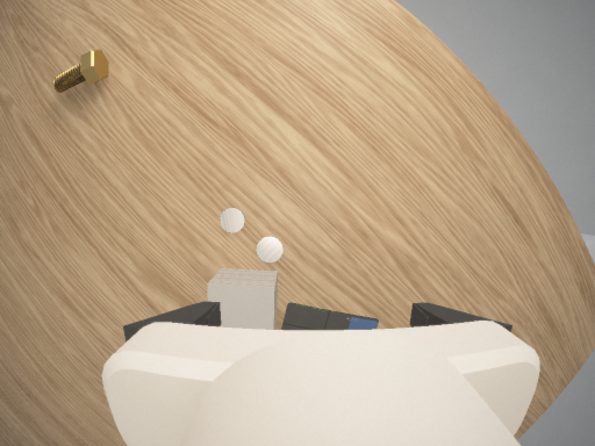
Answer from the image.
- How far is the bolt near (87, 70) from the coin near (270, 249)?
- 23.9 cm.
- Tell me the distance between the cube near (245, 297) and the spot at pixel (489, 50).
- 153.1 cm.
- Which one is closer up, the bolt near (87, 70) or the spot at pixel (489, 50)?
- The bolt near (87, 70).
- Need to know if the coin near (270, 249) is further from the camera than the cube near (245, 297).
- Yes.
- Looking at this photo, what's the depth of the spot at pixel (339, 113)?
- 25.0 cm.
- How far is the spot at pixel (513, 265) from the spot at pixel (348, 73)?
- 25.3 cm.
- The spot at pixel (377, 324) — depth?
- 26.6 cm.
